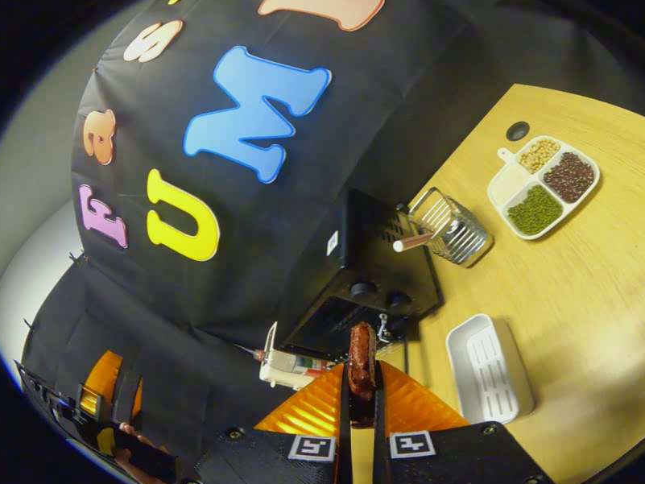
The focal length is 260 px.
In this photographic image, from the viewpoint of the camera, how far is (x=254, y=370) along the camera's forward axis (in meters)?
0.946

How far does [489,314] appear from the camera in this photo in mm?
267

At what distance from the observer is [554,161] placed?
0.701ft

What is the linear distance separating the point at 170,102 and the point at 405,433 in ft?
2.651

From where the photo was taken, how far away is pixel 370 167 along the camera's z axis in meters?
0.561

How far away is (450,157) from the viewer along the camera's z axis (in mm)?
504

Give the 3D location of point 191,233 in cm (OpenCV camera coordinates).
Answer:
(-42.9, -3.7, 76.2)

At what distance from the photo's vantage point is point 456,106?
0.421 metres

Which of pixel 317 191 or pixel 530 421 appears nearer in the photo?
pixel 530 421

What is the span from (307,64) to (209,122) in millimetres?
285

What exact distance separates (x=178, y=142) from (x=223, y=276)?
1.718 feet

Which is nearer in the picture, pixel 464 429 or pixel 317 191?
pixel 464 429

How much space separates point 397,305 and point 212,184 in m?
0.590

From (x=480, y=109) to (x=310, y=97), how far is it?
1.207ft

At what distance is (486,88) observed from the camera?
370mm

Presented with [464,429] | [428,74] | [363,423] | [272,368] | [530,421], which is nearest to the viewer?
[464,429]

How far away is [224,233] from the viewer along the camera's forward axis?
76.2 centimetres

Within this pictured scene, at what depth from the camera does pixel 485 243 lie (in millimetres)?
305

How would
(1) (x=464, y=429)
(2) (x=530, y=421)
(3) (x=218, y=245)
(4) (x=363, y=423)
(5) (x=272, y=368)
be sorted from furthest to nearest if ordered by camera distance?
(3) (x=218, y=245)
(5) (x=272, y=368)
(2) (x=530, y=421)
(4) (x=363, y=423)
(1) (x=464, y=429)

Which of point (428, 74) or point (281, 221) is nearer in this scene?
point (428, 74)

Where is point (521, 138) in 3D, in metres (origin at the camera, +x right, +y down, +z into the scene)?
(0.319, -0.205, 0.299)

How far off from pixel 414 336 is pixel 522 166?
36.1cm

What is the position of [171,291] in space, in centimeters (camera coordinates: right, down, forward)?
(-59.1, 20.2, 86.2)
